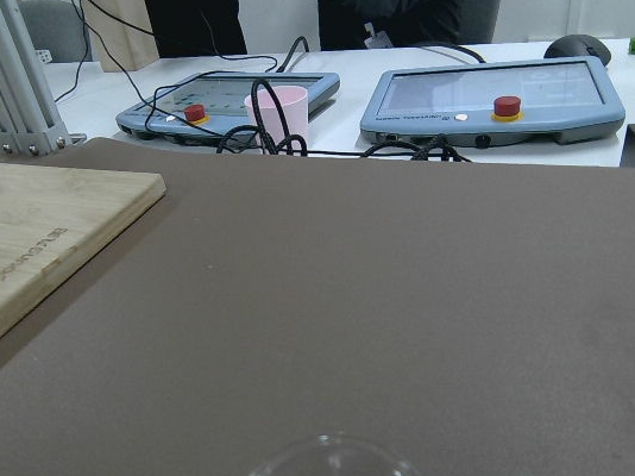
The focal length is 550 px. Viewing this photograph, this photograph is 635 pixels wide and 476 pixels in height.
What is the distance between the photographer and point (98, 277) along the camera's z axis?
33.6 centimetres

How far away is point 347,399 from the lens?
236 millimetres

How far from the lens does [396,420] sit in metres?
0.22

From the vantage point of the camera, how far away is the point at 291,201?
0.39 meters

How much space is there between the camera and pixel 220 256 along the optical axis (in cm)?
34.1

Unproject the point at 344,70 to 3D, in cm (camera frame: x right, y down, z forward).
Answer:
(4.6, -29.2, 97.3)

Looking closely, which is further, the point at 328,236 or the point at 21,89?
the point at 21,89

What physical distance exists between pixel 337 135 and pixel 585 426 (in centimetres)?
56.9

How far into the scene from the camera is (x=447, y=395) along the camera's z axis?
232 mm

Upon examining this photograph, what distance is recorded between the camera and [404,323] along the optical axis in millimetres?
272

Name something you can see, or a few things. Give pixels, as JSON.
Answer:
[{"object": "pink cup", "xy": [275, 113]}]

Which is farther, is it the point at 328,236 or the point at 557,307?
the point at 328,236

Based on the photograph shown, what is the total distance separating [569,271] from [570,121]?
1.250 feet

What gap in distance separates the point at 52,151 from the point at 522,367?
0.45m

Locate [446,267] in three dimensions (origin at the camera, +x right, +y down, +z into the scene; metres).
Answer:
(0.071, 0.016, 0.305)

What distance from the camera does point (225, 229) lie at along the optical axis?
1.206 ft

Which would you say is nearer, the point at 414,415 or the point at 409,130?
the point at 414,415

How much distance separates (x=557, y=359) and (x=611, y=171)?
0.18 m
